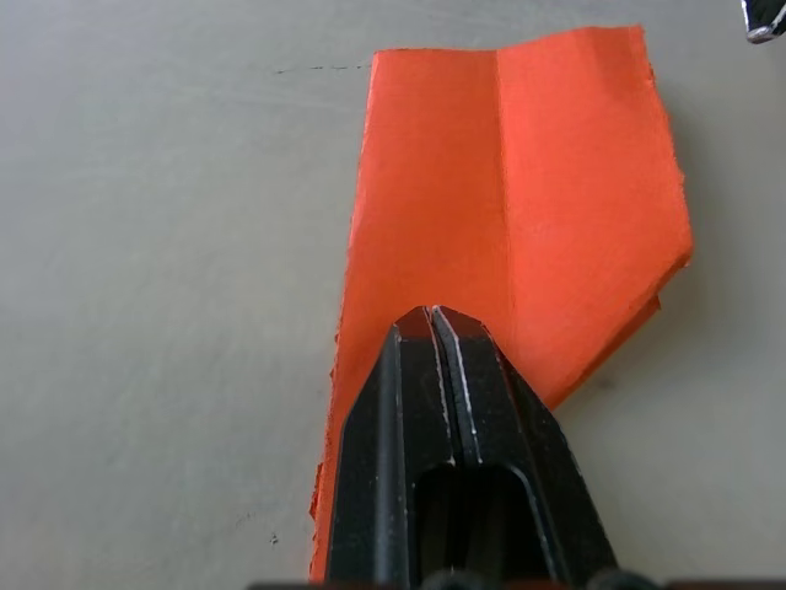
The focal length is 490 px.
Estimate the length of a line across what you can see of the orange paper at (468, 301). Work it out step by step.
True size ≈ 6.0 cm
Edges: (346, 285), (639, 325)
Size in the image = √((639 - 346)² + (325 - 285)²) = 296 px
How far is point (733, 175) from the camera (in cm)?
12.3
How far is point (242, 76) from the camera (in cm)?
14.7
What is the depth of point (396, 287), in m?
0.103
